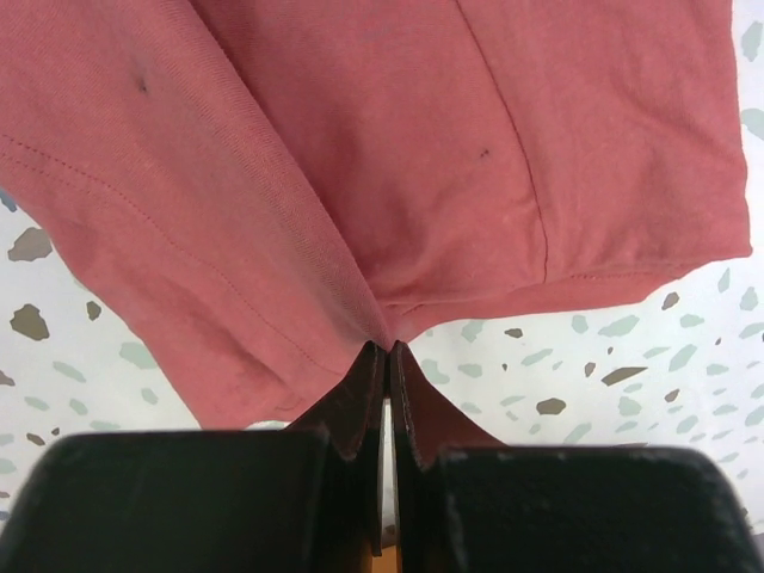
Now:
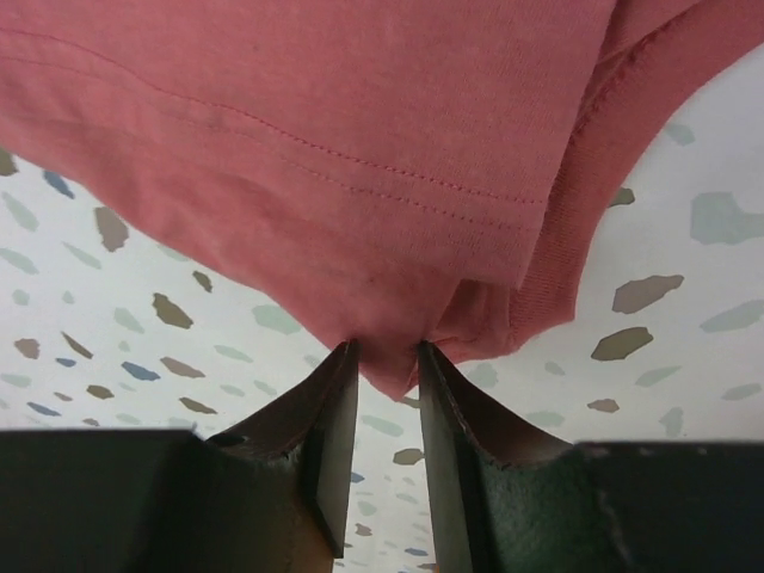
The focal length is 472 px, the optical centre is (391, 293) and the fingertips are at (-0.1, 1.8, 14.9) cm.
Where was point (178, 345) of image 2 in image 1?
[9, 351]
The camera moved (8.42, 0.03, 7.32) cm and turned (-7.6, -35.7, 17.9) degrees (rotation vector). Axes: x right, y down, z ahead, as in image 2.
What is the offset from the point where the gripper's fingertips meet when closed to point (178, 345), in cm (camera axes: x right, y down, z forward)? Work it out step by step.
Match in image 1: (9, 351)
Lens distortion: small
Without the rotation = (9, 351) rotated by (7.6, 35.7, -17.9) degrees = (381, 330)
Disparity in x = 381 - 178 = 203 px
Pixels from centre = 381 - 391 = -10 px
Depth = (focal length · move right - pixels from centre · move ahead) / disparity = (472 · 8.42 - (-10) · 7.32) / 203 = (3974.24 - (-73.2)) / 203 = 4047.44 / 203 = 19.9 cm
Right of the camera = (x - centre x) · depth / focal length = (178 - 391) · 19.9 / 472 = -9.0 cm
Down from the camera = (y - centre y) · depth / focal length = (345 - 293) · 19.9 / 472 = 2.2 cm
From the fingertips = (right, down, depth) - fingertips = (-9.0, 2.2, 19.9) - (-0.1, 1.8, 14.9) = (-8.9, 0.4, 5.0) cm
Would closing now pinch that exact spot? no
